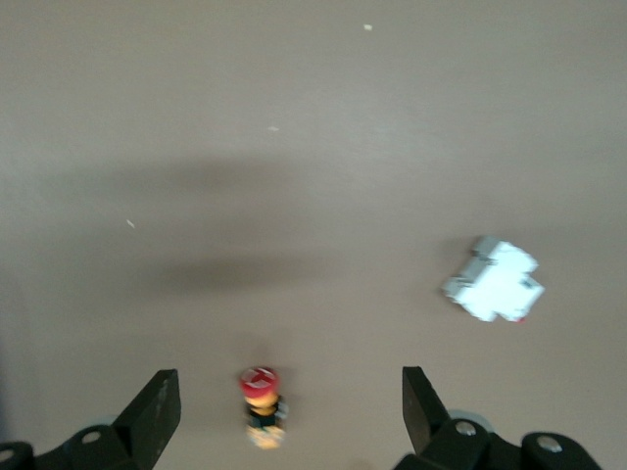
From the camera, how far is pixel (102, 179)?
approx. 36.0 centimetres
Camera distance of the white block seen at (493, 280)?
approx. 37.1 centimetres
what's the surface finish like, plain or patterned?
plain, with blurry shadows or reflections
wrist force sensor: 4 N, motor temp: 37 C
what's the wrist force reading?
4 N
What distance separates the white block seen at (493, 280) from pixel (345, 318)?
approx. 15.4 centimetres
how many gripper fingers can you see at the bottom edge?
There are two gripper fingers in view.
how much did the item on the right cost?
can't tell from a photo
